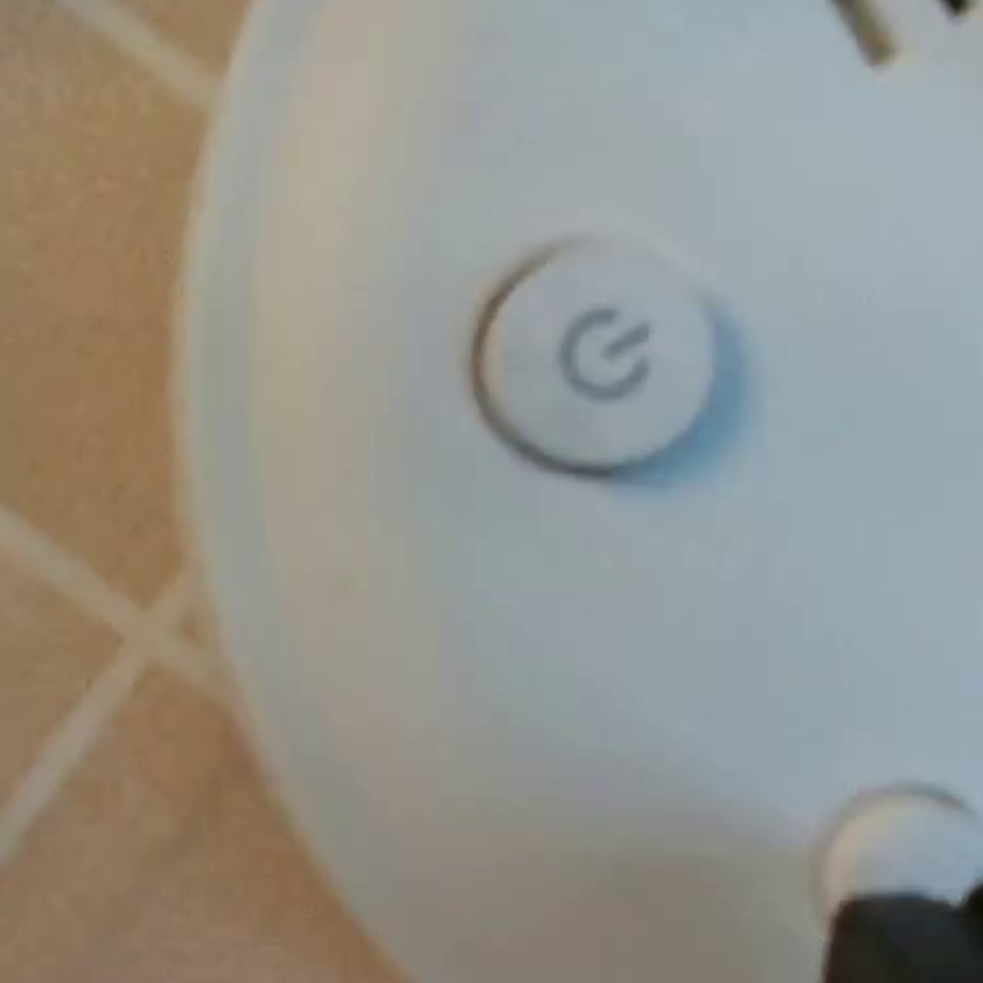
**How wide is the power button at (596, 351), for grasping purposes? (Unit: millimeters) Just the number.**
16

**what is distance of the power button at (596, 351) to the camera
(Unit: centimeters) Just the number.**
13.0

